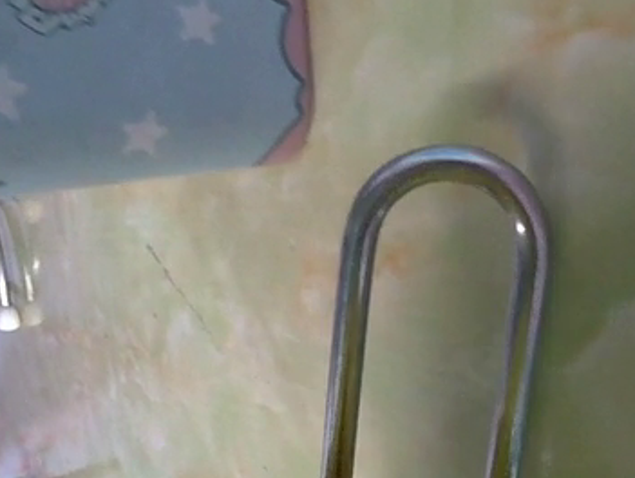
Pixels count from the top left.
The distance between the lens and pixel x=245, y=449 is 16.1 cm.
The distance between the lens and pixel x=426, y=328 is 10.2 cm.
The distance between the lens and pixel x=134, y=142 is 10.4 cm.
